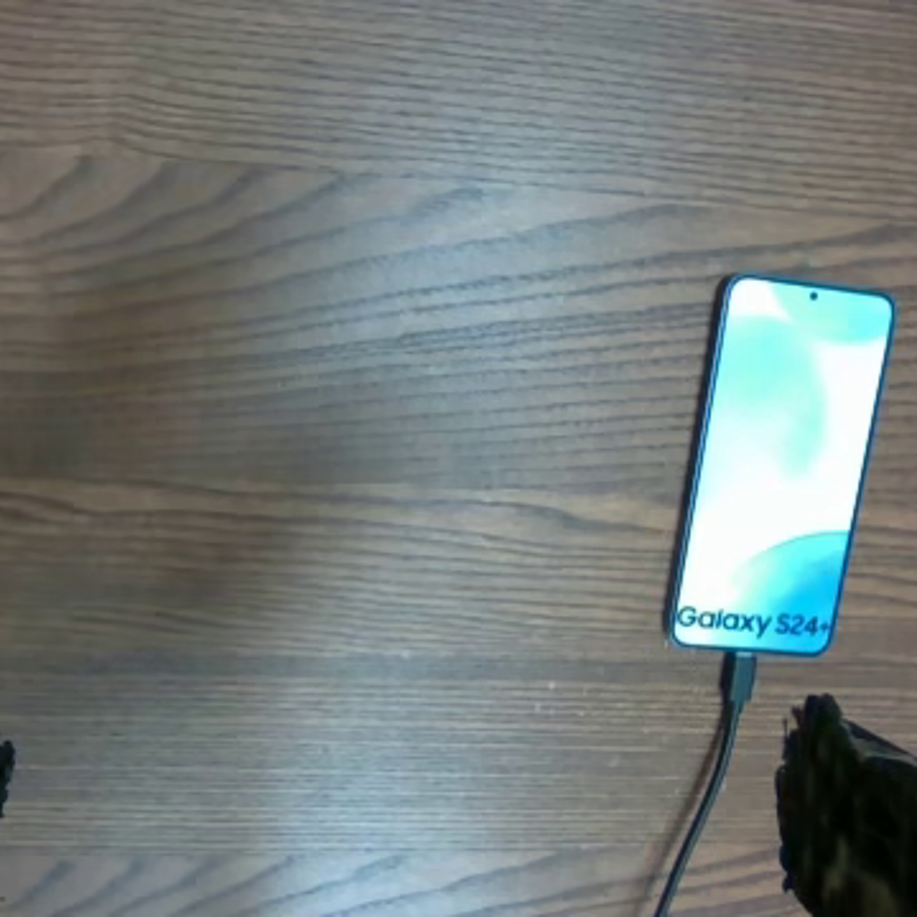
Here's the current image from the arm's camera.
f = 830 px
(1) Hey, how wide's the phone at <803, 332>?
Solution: About 0.08 m
